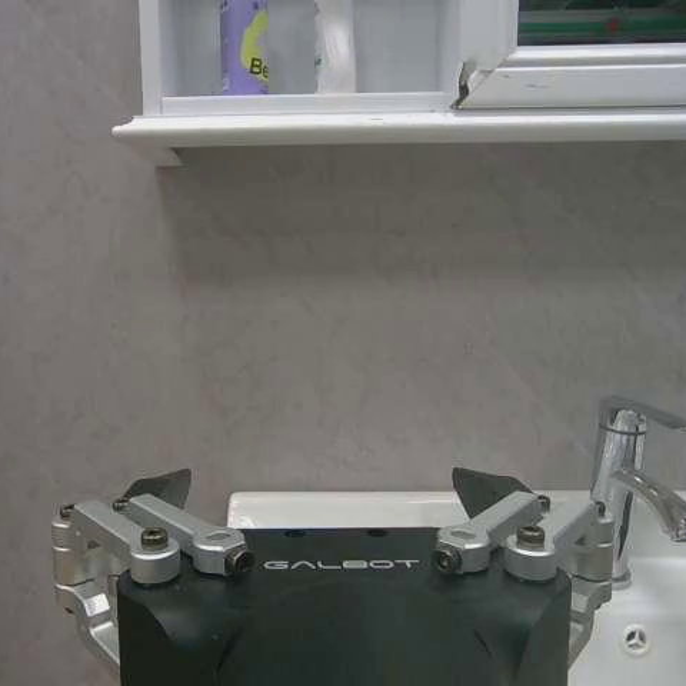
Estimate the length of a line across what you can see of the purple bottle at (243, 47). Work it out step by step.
Physical size ≈ 3.8 cm
Edge pixels: (222, 47), (265, 47)
Size in pixels = 265 − 222 = 43 px
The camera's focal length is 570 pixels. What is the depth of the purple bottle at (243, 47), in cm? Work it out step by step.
Depth = focal length × physical size ÷ size in pixels = 570 × 3.8 ÷ 43 = 50.4 cm
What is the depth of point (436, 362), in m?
0.625
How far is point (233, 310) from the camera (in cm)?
62.7
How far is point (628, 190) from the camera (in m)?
0.592
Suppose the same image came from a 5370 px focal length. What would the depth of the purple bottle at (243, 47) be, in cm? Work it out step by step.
Depth = focal length × physical size ÷ size in pixels = 5370 × 3.8 ÷ 43 = 474.6 cm
